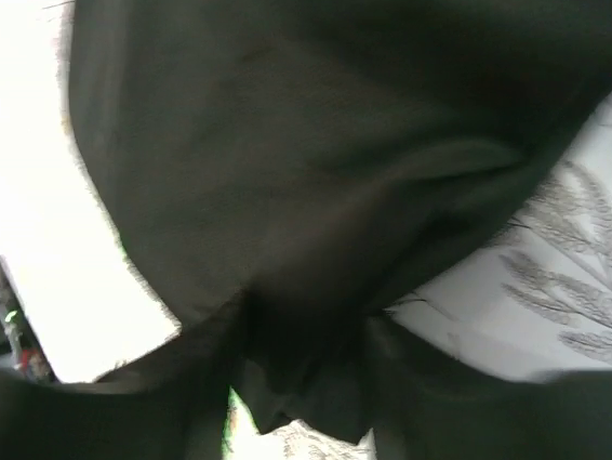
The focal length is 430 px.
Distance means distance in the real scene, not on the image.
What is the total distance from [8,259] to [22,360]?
0.12 meters

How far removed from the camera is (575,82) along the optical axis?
0.09m

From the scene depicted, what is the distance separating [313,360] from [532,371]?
66 mm

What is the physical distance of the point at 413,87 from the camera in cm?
10.5

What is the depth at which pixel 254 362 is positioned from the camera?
155 mm

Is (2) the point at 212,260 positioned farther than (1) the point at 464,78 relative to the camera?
Yes

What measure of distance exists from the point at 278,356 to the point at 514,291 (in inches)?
3.09

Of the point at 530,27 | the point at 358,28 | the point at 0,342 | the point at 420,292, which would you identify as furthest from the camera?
the point at 0,342

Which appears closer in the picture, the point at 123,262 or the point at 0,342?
the point at 123,262

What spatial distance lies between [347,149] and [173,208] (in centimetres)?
8.9

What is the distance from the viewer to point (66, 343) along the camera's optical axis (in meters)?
0.40

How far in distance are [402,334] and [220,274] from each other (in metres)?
0.09

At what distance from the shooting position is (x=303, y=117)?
0.419 feet

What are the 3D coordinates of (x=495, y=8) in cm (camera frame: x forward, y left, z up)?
(8.9, -4.0, 4.6)

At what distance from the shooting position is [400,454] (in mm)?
68

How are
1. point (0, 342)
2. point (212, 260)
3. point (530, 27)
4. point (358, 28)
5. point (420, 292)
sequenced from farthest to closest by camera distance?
point (0, 342) > point (212, 260) > point (420, 292) > point (358, 28) > point (530, 27)

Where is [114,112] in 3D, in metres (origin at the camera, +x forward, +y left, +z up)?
(0.192, 0.087, 0.053)

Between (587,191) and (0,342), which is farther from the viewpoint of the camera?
(0,342)

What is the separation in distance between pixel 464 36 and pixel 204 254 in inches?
4.63

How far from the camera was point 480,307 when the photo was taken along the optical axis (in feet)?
0.39

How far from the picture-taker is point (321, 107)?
0.403 ft

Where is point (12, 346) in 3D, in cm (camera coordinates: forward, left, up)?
(51.0, 36.0, -14.3)

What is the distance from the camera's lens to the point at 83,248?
1.037ft
